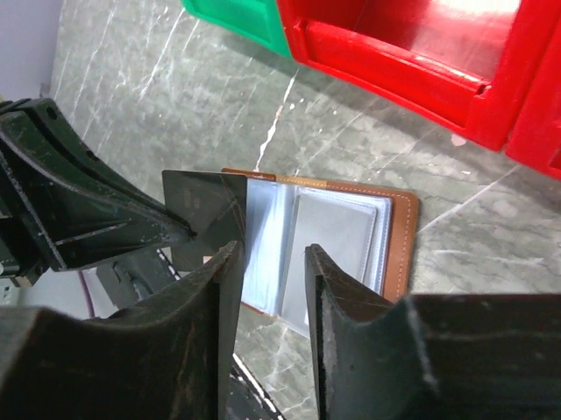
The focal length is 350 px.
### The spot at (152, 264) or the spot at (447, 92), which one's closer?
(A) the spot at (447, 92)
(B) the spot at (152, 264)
(A) the spot at (447, 92)

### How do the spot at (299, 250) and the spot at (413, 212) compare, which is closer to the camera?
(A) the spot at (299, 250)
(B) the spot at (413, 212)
(B) the spot at (413, 212)

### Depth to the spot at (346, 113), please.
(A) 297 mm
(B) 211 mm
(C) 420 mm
(B) 211 mm

